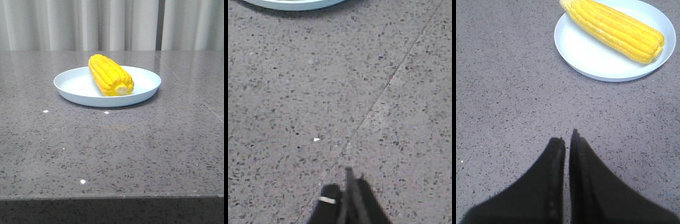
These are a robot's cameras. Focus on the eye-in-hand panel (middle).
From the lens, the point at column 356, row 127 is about 0.31 m away.
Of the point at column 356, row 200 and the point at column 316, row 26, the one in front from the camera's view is the point at column 356, row 200.
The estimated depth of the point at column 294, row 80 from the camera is 0.33 m.
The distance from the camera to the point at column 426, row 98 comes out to 0.33 m.
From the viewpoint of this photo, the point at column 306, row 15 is 0.36 m away.
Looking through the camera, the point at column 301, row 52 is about 0.34 m away.
